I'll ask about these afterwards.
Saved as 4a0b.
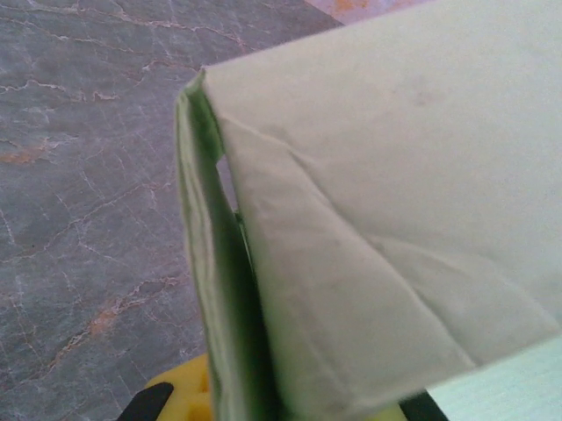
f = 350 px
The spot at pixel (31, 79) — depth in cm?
Approximately 19.9 cm
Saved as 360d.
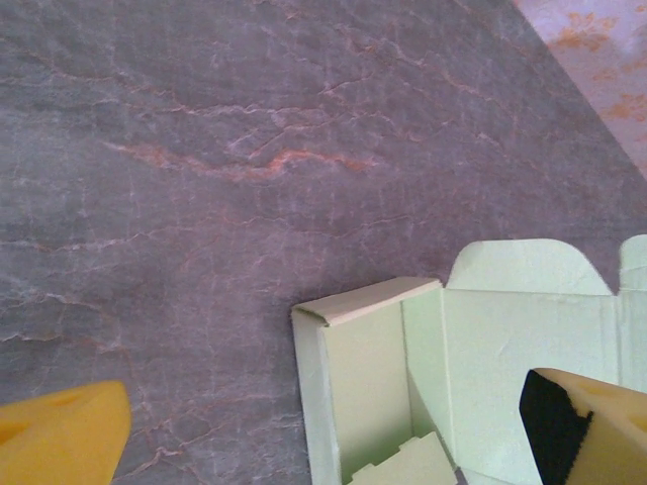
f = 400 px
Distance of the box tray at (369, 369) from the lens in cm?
Approximately 29.7 cm
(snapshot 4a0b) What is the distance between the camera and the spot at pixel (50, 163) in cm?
Approximately 19.4 cm
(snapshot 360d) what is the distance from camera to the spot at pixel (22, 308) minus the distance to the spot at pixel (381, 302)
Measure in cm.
Approximately -6.5 cm
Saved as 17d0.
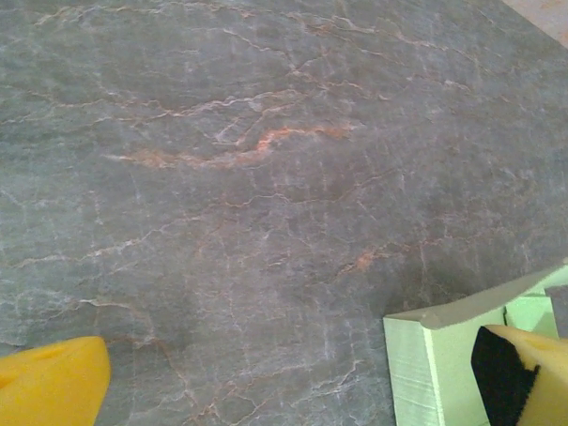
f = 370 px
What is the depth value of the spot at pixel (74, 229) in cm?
Approximately 19.2 cm
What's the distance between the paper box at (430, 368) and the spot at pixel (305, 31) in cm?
Approximately 25.6 cm
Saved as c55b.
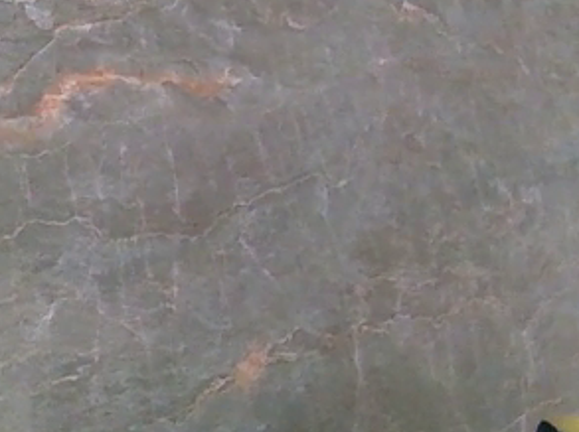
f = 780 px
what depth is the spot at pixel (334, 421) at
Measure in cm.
Approximately 30.3 cm
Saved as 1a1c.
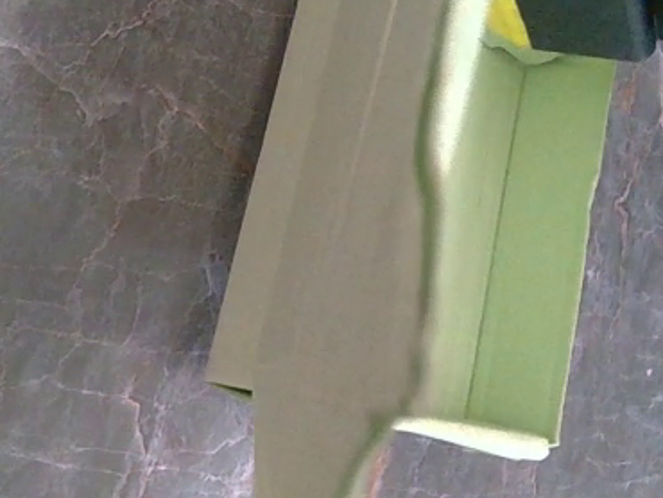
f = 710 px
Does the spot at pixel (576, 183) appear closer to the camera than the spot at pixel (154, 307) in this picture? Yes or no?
No
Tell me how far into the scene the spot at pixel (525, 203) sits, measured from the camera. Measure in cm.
Approximately 24.6 cm
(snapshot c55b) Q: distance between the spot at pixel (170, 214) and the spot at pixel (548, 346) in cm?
Approximately 27.2 cm
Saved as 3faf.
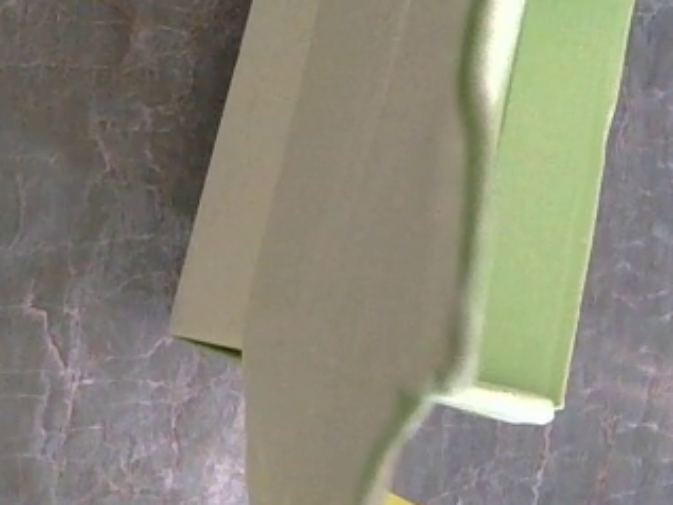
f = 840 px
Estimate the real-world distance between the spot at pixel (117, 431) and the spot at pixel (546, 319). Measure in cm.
Approximately 12.0 cm
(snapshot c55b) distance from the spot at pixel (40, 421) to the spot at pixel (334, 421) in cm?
Approximately 12.8 cm
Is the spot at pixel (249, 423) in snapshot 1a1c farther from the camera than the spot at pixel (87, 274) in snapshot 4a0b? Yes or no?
Yes
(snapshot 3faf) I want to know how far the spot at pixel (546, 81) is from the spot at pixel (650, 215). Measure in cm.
Approximately 10.6 cm
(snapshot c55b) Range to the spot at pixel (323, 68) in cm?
Approximately 33.2 cm
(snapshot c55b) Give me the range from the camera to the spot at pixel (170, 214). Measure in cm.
Approximately 25.6 cm
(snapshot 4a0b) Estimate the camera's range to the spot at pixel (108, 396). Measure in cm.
Approximately 18.1 cm
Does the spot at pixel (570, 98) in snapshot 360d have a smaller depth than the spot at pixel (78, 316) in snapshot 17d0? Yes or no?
No
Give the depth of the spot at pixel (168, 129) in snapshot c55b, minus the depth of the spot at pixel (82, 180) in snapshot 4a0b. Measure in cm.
5.8 cm
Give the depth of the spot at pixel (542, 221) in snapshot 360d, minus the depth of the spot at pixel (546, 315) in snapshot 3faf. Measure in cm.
20.4 cm
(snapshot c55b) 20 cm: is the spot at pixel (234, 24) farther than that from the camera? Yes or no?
Yes
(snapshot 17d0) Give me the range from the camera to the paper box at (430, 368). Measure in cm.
Approximately 22.7 cm
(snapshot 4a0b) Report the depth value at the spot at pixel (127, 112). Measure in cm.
Approximately 23.3 cm
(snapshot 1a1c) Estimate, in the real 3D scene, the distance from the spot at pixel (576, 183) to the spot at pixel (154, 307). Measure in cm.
Approximately 14.4 cm
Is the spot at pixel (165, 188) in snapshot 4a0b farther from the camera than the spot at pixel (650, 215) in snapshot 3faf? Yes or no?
No
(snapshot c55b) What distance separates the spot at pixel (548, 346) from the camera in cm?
Approximately 44.7 cm
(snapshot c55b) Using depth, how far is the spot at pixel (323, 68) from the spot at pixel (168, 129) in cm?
Approximately 9.6 cm
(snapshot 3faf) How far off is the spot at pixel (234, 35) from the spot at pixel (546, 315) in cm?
Approximately 11.5 cm
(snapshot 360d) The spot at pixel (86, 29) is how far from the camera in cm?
Approximately 19.4 cm
